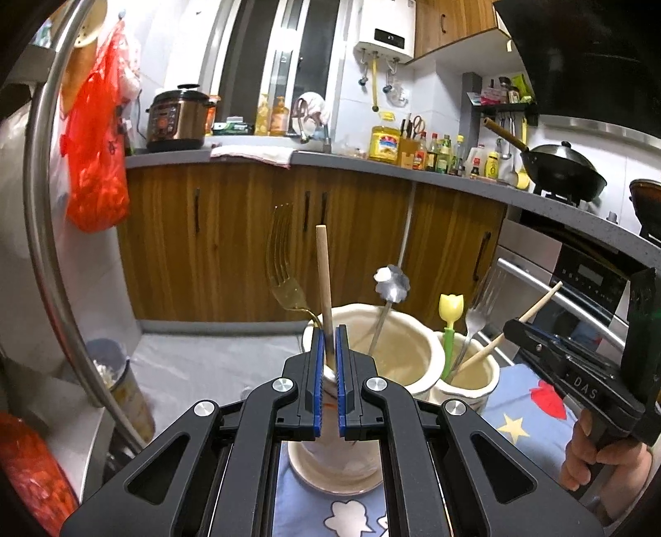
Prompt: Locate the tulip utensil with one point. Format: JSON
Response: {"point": [450, 314]}

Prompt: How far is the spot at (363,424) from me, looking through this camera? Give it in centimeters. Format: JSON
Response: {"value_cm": 6.6}

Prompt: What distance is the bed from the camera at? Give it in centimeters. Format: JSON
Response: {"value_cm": null}

